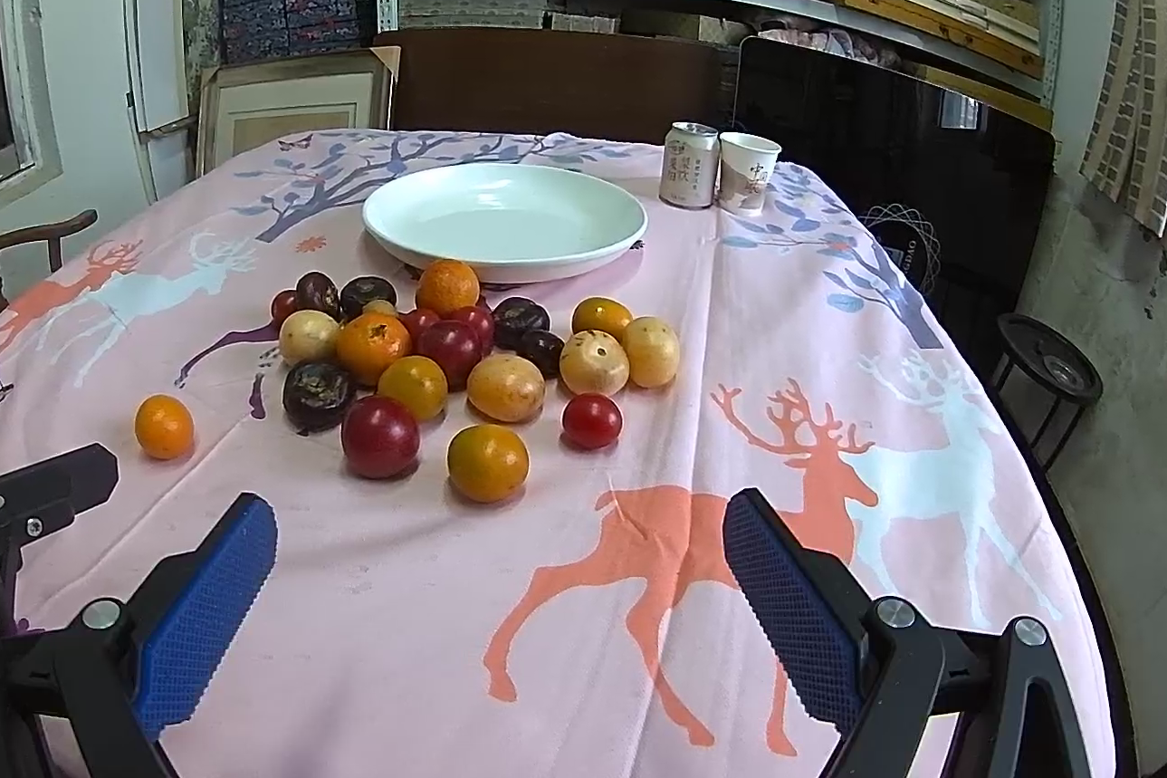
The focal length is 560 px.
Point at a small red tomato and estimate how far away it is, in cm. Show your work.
Position in the image: (591, 423)
Endpoints: (561, 422), (622, 422)
Size in the image = 622 - 561 = 61 px
Physical size ≈ 3.2 cm
Distance = focal length * physical size / size in the image = 560 * 3.2 / 61 = 29.4 cm
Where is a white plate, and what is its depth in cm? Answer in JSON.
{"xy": [521, 222], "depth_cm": 53.1}
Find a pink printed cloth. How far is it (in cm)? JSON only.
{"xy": [435, 705], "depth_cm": 17.2}
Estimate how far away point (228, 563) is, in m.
0.087
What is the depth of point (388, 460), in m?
0.261
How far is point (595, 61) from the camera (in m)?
1.226
